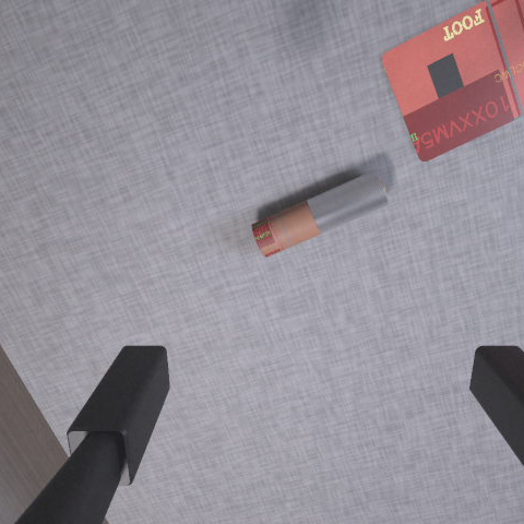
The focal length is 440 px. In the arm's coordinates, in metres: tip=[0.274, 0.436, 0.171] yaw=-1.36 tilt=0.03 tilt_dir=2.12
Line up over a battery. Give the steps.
Battery: at (320, 214)
Spot straight below the gripper: (304, 236)
Error right in the picture: about 0.007 m
Error up in the picture: about 0.012 m
Picture right, in the arm's axes = (cos(yaw), sin(yaw)) = (cos(-1.36), sin(-1.36)) = (0.209, -0.978)
Picture up, in the arm's axes = (-sin(yaw), cos(yaw)) = (0.978, 0.209)
Move = error right * picture right + error up * picture up = 0.007 * (0.209, -0.978) + 0.012 * (0.978, 0.209) = (0.013, -0.004) m
New position = tip + move = (0.274, 0.436) + (0.013, -0.004) = (0.287, 0.432) m
Distance to move = sqrt(0.013^2 + (-0.004)^2) = 0.014 m
Lined up before the move (within 0.02 m)? 0.014 < 0.02, so yes
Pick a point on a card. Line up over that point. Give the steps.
Card: at (489, 69)
Spot straight below the gripper: (304, 236)
Error right in the picture: about 0.083 m
Error up in the picture: about 0.075 m
Picture right, in the arm's axes = (cos(yaw), sin(yaw)) = (cos(-1.36), sin(-1.36)) = (0.209, -0.978)
Picture up, in the arm's axes = (-sin(yaw), cos(yaw)) = (0.978, 0.209)
Move = error right * picture right + error up * picture up = 0.083 * (0.209, -0.978) + 0.075 * (0.978, 0.209) = (0.091, -0.065) m
New position = tip + move = (0.274, 0.436) + (0.091, -0.065) = (0.365, 0.371) m
Distance to move = sqrt(0.091^2 + (-0.065)^2) = 0.112 m
Lined up before the move (within 0.02 m)? 0.112 >= 0.02, so no
